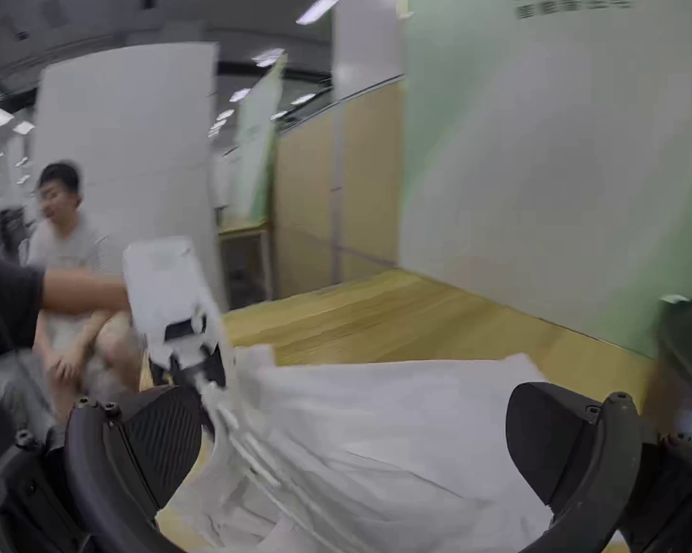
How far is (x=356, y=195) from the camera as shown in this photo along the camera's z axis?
1057 mm

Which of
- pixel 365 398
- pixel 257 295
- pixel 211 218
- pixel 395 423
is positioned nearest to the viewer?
pixel 395 423

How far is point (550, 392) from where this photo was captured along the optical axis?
6.3cm

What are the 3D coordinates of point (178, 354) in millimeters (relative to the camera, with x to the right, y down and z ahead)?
(-160, 77, 223)

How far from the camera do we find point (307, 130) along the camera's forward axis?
1331 mm

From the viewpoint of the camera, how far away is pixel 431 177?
2.397ft

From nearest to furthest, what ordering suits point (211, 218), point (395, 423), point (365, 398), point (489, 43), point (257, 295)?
1. point (395, 423)
2. point (365, 398)
3. point (489, 43)
4. point (211, 218)
5. point (257, 295)

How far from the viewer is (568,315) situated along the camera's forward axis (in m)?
0.472

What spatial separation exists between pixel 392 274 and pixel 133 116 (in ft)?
5.324

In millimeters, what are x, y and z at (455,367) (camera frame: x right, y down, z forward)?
(187, 159, 427)

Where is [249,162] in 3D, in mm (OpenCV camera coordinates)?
(-913, -1050, 2288)

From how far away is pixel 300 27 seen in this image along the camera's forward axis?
429.6cm

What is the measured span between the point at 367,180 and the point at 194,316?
0.876 m

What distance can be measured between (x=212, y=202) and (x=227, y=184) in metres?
1.610

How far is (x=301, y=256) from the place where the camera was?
161.0cm

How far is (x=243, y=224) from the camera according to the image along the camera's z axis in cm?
220.5

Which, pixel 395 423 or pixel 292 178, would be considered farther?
pixel 292 178

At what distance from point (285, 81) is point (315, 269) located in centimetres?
589.8

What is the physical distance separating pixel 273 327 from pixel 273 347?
3.15 inches

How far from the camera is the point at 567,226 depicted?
0.445 meters

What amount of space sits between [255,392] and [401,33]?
3.597 ft

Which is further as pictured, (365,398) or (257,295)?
(257,295)

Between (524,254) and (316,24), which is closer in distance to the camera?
(524,254)
